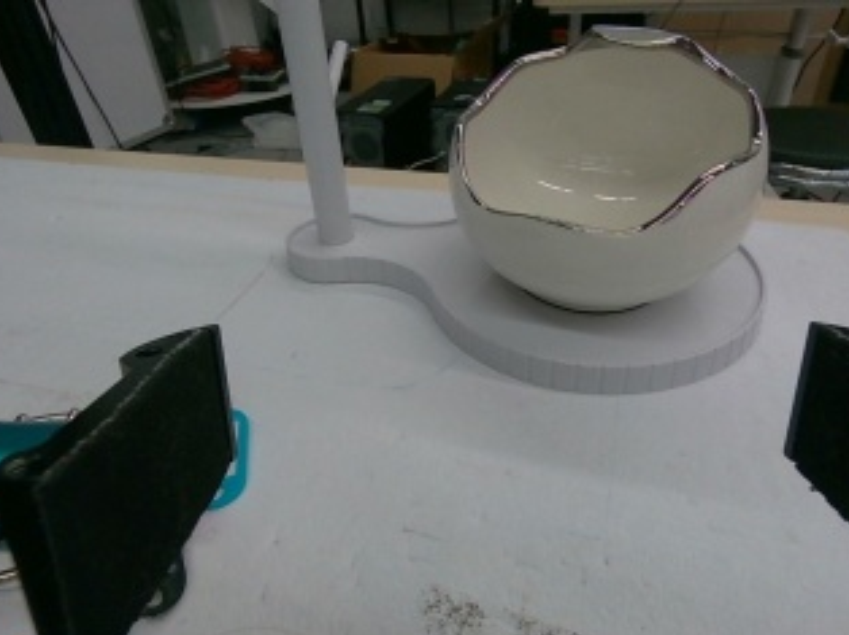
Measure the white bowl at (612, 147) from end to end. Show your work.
Physical size ≈ 12.6 cm
Opposite edges: (466, 229), (762, 108)
Apparent size = sqrt((762 - 466)^2 + (229 - 108)^2) = 320 px
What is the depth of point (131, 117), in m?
2.077
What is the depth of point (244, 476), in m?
0.218
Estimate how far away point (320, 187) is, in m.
0.317
